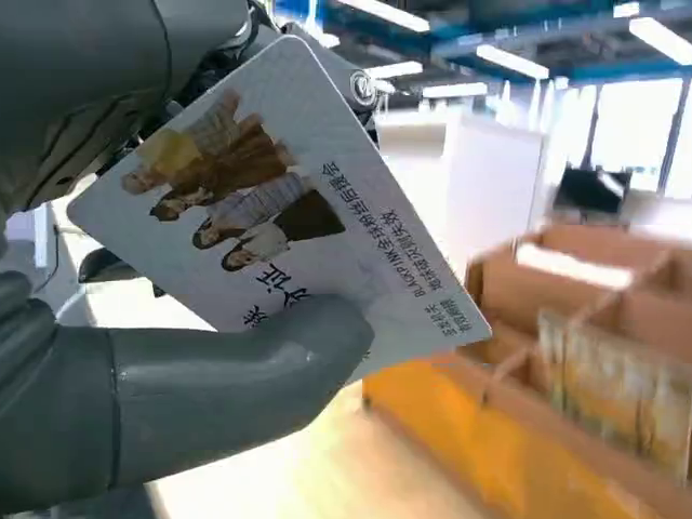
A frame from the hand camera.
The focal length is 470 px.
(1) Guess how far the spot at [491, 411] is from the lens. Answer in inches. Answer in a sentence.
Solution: The depth of the spot at [491, 411] is 8.8 inches.
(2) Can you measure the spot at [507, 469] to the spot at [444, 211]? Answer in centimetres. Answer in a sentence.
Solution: The spot at [507, 469] and the spot at [444, 211] are 43.7 centimetres apart.
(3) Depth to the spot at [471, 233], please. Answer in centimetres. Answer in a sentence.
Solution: From where the picture was taken, the spot at [471, 233] is about 64.8 centimetres away.
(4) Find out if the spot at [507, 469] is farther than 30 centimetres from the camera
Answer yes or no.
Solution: no
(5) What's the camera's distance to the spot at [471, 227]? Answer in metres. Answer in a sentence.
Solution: In this image, the depth of the spot at [471, 227] is roughly 0.646 metres.
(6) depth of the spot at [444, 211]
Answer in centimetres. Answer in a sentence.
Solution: Measured from the camera, the spot at [444, 211] is 61.8 centimetres away.
